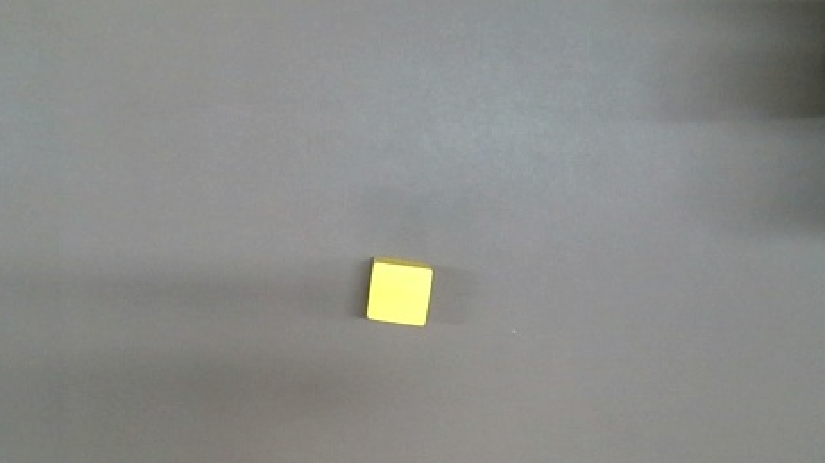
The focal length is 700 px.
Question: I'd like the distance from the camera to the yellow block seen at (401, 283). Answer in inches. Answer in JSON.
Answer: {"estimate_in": 22.9}

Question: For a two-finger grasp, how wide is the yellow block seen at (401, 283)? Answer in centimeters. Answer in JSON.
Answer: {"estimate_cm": 5.1}

